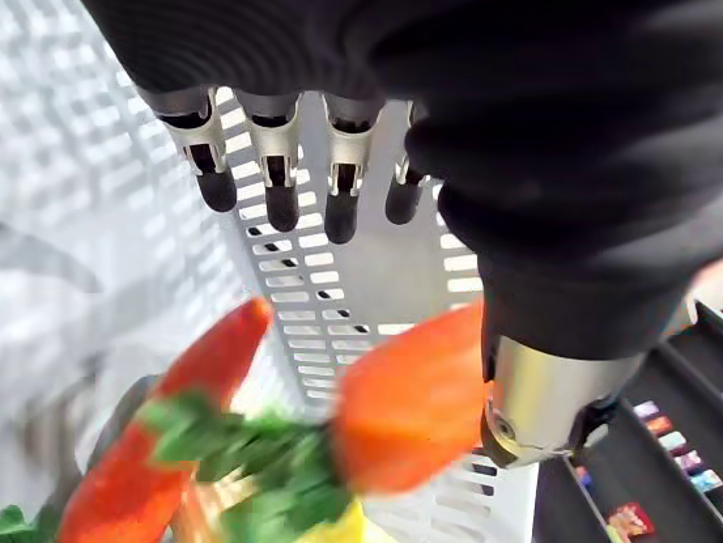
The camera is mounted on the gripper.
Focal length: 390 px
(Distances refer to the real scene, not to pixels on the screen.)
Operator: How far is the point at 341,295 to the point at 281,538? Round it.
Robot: 6 inches
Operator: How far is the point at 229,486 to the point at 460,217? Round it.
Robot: 5 inches
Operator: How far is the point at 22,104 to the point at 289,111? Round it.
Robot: 6 inches
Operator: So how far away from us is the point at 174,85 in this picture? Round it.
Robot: 3 inches
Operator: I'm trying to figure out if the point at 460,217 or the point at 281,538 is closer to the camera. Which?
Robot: The point at 460,217
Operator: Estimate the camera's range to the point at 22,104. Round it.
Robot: 7 inches
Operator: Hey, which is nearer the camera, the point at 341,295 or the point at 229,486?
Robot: The point at 229,486
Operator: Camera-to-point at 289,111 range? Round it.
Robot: 4 inches
